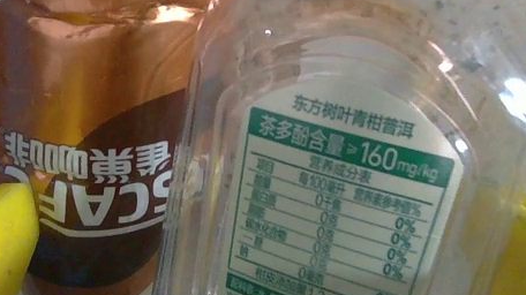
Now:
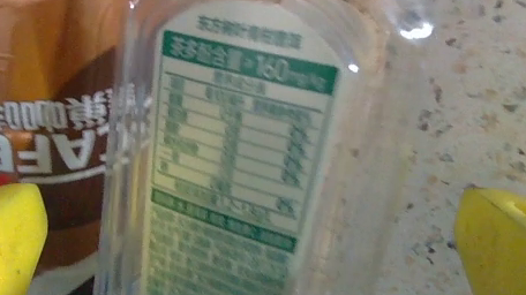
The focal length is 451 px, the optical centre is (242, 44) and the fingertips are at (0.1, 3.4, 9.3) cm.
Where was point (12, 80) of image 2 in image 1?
[43, 119]
